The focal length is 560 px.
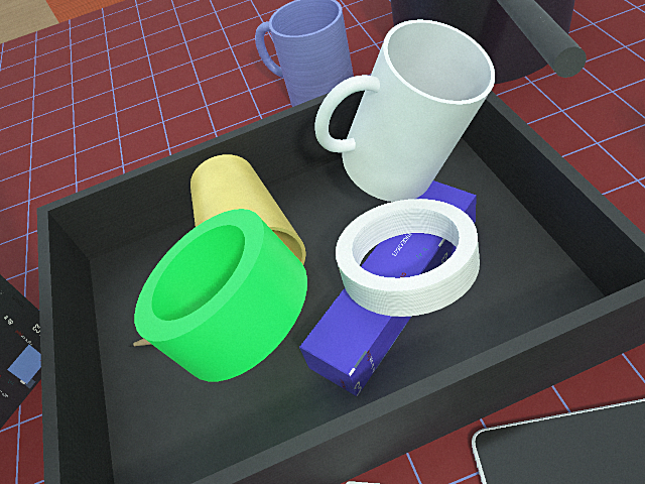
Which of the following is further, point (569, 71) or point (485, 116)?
point (485, 116)

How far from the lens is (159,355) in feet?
1.501

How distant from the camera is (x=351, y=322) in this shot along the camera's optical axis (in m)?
0.402

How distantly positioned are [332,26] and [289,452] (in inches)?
15.88

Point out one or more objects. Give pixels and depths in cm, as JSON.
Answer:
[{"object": "mug", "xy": [309, 52], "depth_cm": 55.5}]

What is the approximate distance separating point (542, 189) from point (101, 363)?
15.15 inches

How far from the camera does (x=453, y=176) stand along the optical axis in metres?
0.519

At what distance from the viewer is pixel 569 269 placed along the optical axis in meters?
0.435

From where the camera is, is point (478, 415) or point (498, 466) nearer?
point (498, 466)

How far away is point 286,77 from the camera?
59.6 centimetres

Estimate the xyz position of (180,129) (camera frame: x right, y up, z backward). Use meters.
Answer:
(-0.165, 0.131, -0.653)

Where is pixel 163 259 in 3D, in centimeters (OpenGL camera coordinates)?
(-11.2, -1.2, -39.3)

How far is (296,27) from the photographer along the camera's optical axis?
608 mm

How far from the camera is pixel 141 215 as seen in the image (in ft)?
1.728

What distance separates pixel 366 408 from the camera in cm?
32.1

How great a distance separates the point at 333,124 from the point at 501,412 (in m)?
0.296

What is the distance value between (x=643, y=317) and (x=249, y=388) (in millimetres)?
275

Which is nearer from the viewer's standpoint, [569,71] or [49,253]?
[569,71]
